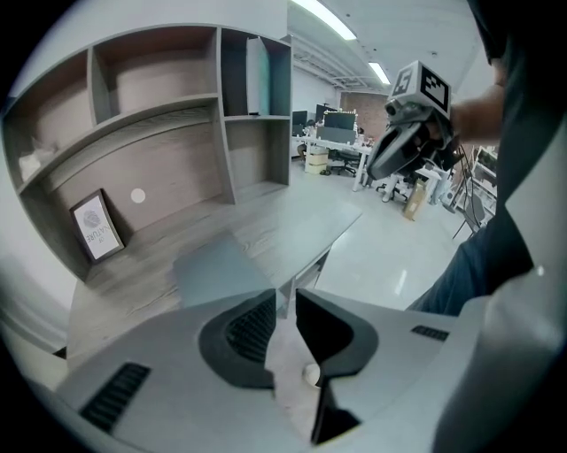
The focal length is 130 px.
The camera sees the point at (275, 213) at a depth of 41 cm.
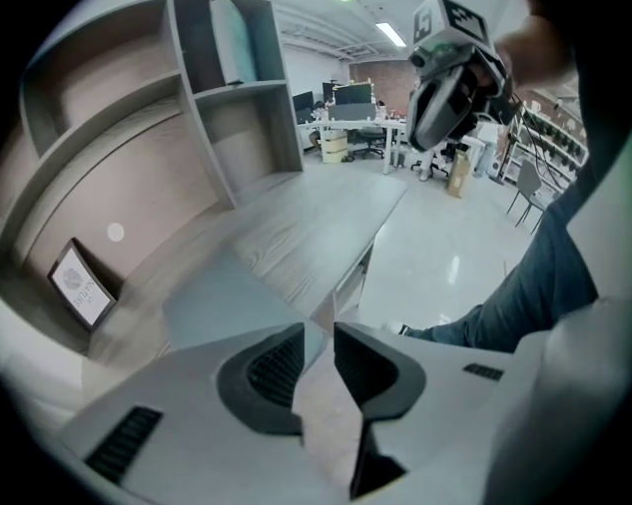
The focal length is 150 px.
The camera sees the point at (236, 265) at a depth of 22 cm.
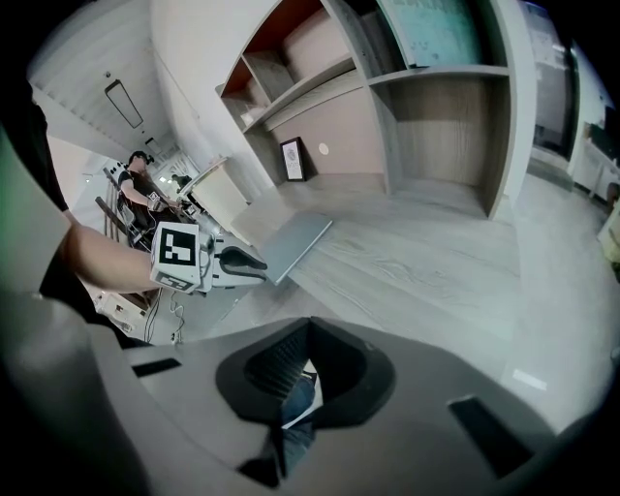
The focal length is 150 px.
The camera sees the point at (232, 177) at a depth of 164 cm.
